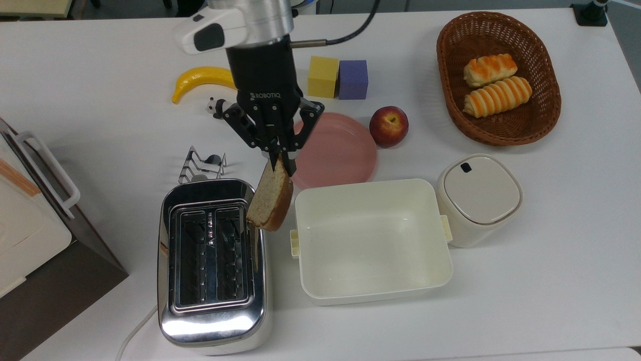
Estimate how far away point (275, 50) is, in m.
0.48
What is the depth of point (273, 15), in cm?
46.0
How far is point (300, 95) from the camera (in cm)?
53.3
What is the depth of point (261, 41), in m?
0.48
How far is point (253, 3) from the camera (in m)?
0.45
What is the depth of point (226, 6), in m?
0.45
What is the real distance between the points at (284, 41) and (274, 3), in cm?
5.2
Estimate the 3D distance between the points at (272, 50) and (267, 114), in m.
0.09
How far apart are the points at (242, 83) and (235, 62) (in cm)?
2.4
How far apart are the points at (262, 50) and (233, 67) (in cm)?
4.2
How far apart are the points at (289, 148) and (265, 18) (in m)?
0.16
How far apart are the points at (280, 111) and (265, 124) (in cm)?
3.3
